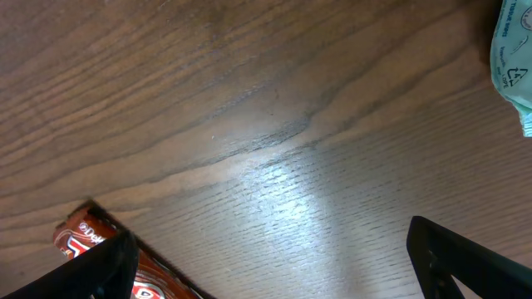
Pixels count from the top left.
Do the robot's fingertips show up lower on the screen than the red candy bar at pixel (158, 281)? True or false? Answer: false
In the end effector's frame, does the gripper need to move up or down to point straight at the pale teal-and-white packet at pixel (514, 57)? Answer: up
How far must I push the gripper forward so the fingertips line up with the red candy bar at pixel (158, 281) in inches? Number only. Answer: 3.3
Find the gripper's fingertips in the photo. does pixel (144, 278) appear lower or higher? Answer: lower
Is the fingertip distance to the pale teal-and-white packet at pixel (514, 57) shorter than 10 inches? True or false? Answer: true
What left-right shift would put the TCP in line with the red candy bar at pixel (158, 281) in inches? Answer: 3.4 to the left
